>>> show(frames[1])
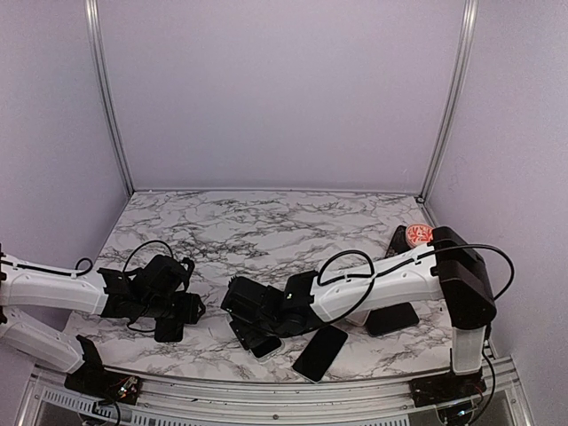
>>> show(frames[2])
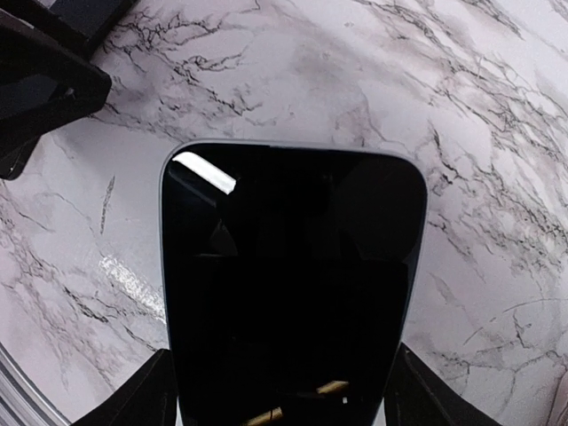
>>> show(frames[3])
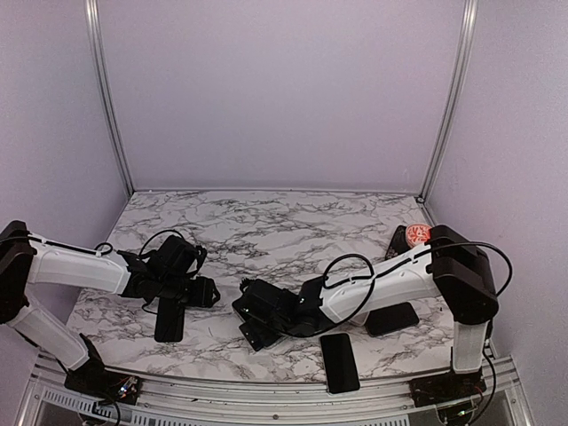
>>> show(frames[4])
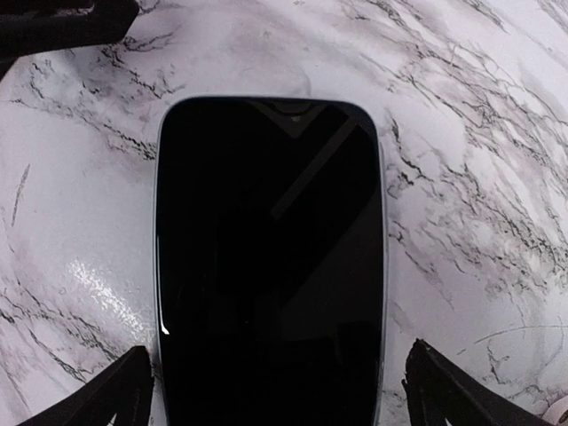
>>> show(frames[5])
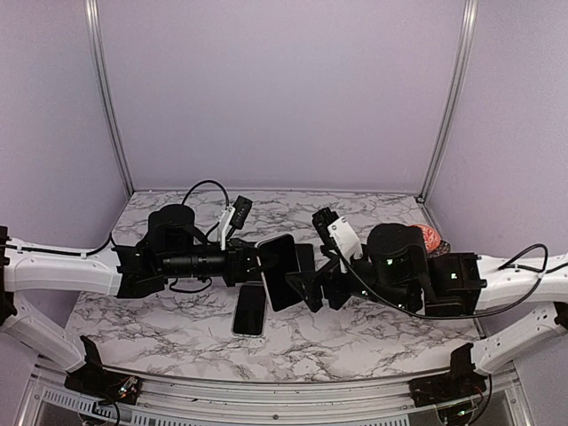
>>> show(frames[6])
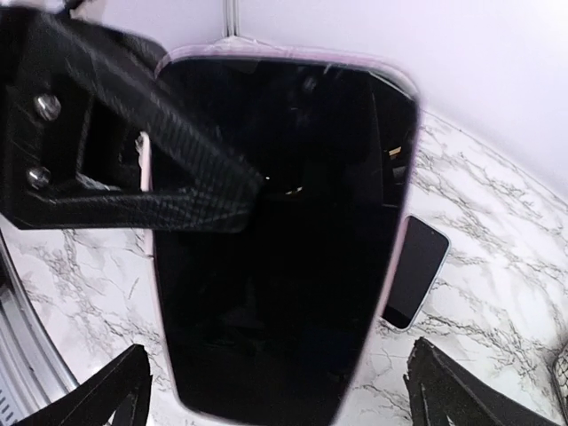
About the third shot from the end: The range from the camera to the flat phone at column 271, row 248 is 90 mm.
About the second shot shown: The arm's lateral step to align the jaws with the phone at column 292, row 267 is 4 mm right.
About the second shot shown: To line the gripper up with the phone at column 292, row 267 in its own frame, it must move 33 mm up.
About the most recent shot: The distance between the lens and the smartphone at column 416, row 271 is 327 mm.
